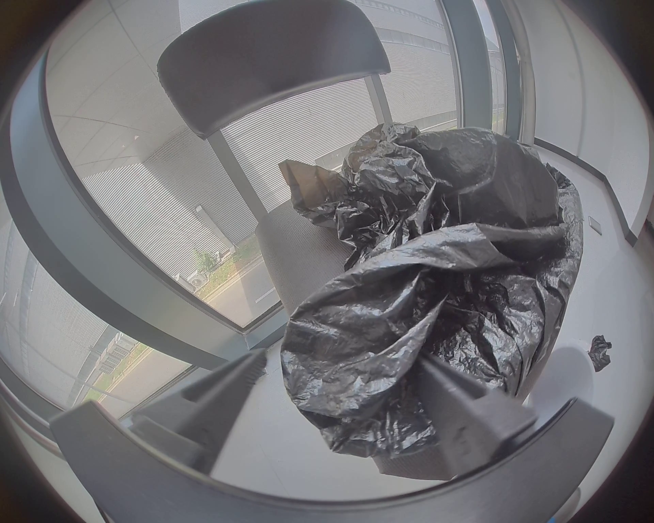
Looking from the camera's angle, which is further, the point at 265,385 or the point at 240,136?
the point at 265,385

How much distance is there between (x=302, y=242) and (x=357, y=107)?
346 millimetres

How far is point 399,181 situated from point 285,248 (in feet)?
0.478

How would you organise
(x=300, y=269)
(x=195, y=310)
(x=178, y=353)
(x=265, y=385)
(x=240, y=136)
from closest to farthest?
(x=300, y=269), (x=240, y=136), (x=178, y=353), (x=195, y=310), (x=265, y=385)

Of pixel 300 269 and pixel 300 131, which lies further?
pixel 300 131

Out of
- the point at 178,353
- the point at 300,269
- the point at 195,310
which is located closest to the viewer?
the point at 300,269

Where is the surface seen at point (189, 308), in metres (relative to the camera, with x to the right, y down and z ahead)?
(-0.354, 0.119, 0.375)

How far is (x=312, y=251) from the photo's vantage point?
0.192m

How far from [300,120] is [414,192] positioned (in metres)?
0.279

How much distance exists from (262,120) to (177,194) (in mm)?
223

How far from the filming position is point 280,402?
0.458 metres

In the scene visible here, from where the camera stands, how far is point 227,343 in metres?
0.435

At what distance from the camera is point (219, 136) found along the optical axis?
210 mm

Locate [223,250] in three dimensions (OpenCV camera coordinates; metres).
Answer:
(-0.262, -0.031, 0.407)

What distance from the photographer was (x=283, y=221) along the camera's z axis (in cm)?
25.9

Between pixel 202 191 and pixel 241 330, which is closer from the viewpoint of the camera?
pixel 202 191

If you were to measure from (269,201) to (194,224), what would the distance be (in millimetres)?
184

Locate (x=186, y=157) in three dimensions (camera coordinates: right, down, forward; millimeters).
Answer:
(-285, -212, 263)

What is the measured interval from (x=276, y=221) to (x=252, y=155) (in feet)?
0.430

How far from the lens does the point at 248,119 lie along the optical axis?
0.224m

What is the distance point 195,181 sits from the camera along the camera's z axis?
0.929ft

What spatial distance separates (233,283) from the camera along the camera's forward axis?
1.569ft

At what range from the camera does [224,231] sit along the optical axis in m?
0.393
